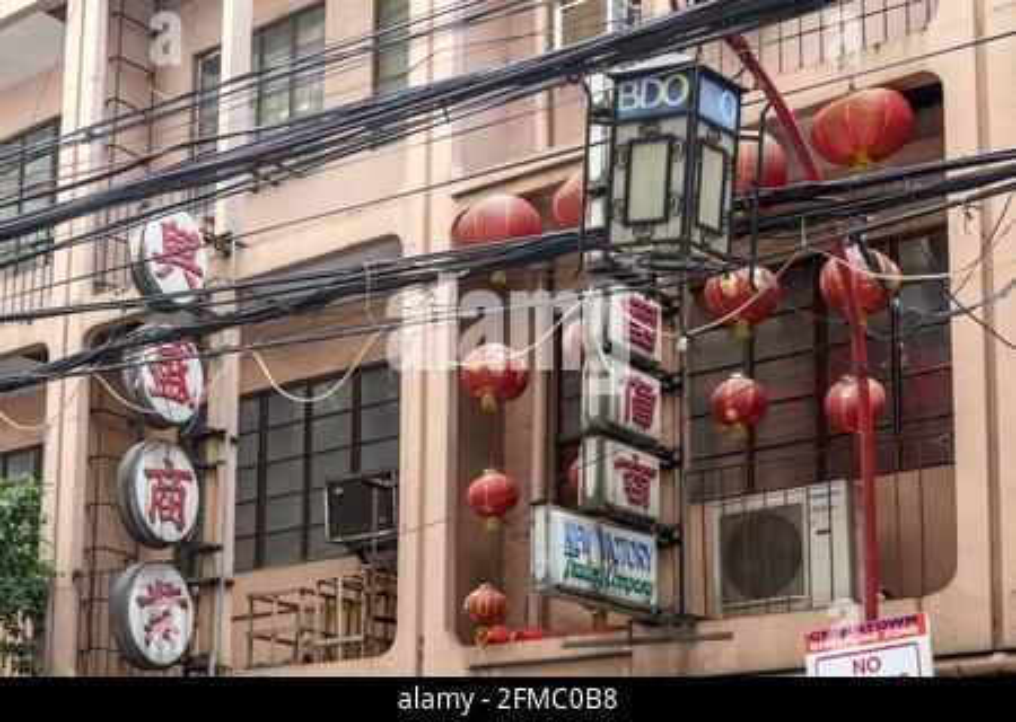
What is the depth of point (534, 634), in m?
17.67
